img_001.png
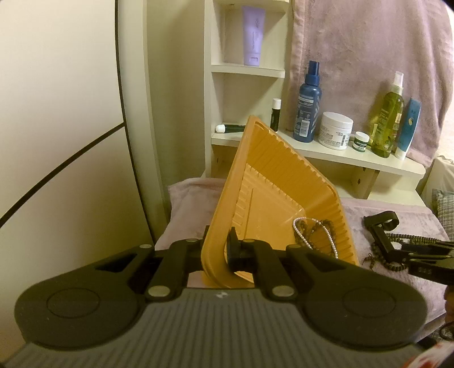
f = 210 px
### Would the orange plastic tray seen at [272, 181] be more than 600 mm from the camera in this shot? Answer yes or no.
No.

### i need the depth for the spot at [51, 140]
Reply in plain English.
The spot at [51, 140] sits about 248 mm away.

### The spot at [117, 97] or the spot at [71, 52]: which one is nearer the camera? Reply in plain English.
That would be the spot at [71, 52].

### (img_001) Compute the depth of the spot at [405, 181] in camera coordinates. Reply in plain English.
413 mm or so.

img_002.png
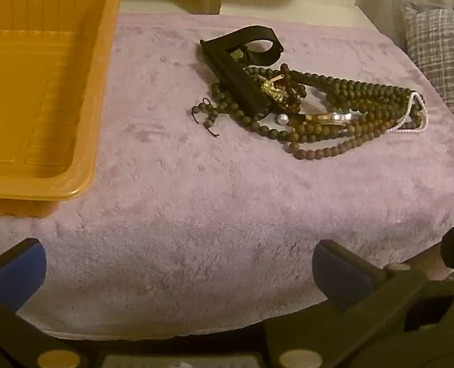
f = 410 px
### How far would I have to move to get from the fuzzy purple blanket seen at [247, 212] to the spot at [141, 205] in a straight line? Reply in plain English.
The distance is about 71 mm.

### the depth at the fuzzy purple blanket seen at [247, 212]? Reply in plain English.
It's 278 mm away.

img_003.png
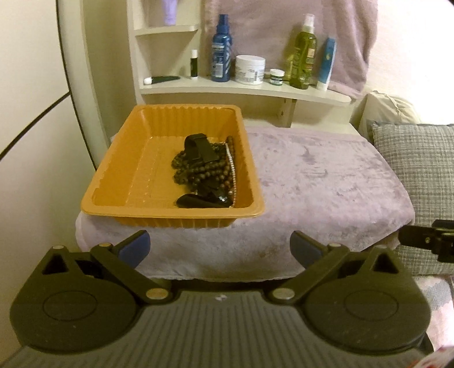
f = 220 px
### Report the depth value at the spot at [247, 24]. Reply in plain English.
It's 372 mm away.

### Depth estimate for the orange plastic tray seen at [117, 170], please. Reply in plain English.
287 mm or so.

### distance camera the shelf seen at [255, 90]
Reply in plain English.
I'd estimate 411 mm.

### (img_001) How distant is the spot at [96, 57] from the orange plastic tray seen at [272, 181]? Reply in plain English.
Best guess: 400 mm.

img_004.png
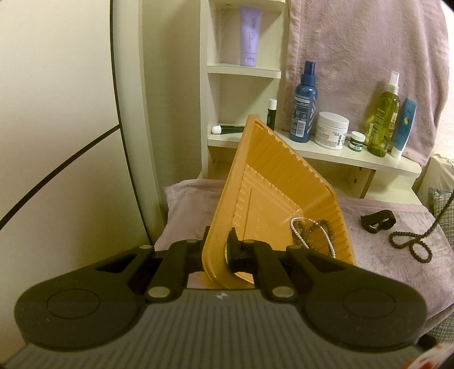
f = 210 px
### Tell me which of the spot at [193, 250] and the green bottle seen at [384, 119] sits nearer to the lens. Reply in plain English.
The spot at [193, 250].

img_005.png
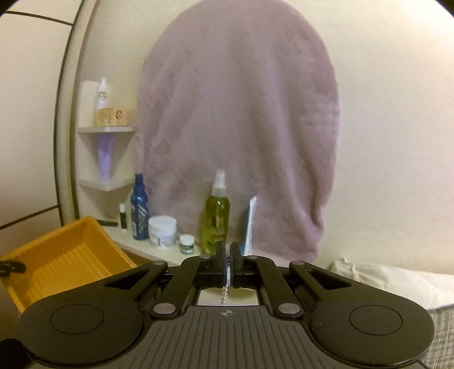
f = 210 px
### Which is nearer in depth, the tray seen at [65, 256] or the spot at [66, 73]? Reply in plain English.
Closer: the tray seen at [65, 256]

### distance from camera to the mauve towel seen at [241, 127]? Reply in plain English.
Its depth is about 378 mm.

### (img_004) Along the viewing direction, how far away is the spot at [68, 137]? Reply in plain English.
Roughly 287 mm from the viewpoint.

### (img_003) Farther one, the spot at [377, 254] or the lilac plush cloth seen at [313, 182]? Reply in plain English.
The lilac plush cloth seen at [313, 182] is farther.

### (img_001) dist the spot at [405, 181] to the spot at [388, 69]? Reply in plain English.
I get 307 mm.

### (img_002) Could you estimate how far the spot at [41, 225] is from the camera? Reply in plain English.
It's 238 mm away.

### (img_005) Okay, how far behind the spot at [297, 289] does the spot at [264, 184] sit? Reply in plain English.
Looks like 318 mm.

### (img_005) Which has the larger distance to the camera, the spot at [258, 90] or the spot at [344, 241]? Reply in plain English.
My answer is the spot at [344, 241].

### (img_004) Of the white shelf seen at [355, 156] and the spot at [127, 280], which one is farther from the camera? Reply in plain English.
The white shelf seen at [355, 156], I'd say.

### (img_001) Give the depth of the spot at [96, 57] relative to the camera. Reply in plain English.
The spot at [96, 57] sits about 296 mm away.

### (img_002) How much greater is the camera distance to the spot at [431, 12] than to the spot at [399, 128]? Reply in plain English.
The spot at [431, 12] is 87 mm farther back.

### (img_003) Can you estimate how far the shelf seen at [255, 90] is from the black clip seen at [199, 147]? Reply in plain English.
They're about 196 mm apart.

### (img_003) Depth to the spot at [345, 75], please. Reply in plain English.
446 mm.

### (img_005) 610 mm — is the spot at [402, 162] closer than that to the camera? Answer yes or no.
Yes.

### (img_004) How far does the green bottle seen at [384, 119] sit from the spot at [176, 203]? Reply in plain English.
About 450 mm apart.

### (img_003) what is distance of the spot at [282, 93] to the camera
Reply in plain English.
I'd say 417 mm.

